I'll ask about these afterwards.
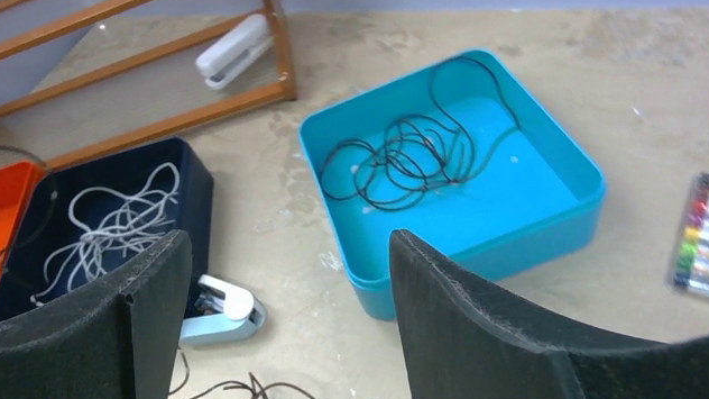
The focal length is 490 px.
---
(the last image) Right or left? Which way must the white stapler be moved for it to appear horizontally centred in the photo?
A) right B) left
A)

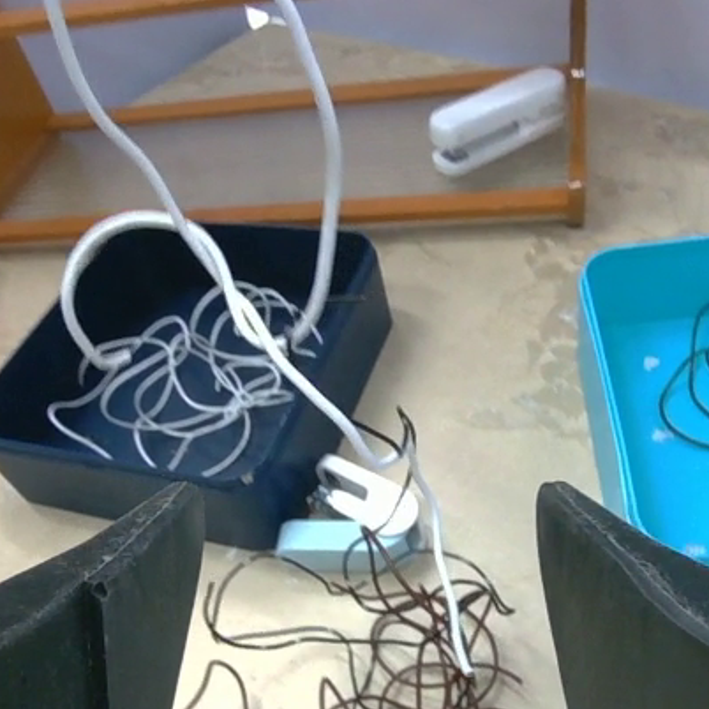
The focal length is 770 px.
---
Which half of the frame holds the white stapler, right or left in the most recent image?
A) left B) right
B)

